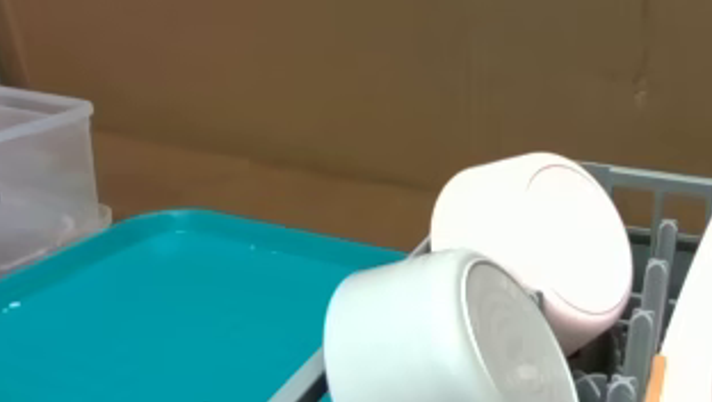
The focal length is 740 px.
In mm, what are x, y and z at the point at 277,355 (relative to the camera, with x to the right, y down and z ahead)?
(-46, 94, 464)

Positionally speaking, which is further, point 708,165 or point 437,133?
point 437,133

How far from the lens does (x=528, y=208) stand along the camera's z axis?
371mm

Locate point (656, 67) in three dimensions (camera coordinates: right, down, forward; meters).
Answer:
(0.236, -0.107, 0.559)

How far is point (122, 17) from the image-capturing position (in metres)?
0.877

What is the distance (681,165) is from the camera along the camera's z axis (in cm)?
57.3

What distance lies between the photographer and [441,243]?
14.69 inches

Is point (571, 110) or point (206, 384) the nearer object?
point (206, 384)

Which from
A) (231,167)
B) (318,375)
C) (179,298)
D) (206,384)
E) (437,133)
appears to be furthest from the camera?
(231,167)

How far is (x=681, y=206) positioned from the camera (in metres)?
0.451

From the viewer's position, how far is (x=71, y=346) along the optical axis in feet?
1.616

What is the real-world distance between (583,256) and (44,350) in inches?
13.08

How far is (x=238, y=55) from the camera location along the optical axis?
0.799 m

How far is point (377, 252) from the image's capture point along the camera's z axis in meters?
0.556

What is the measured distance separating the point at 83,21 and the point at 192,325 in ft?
1.768

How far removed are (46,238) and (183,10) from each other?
312mm

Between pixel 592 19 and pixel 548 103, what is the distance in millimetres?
80

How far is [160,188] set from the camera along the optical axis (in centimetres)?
76.3

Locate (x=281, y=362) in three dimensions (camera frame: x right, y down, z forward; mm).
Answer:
(-42, 97, 456)

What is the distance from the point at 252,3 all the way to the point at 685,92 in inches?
16.77

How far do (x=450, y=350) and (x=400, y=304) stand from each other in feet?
0.087

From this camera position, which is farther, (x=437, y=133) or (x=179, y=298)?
(x=437, y=133)

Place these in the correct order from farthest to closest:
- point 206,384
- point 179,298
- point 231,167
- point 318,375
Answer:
point 231,167
point 179,298
point 206,384
point 318,375
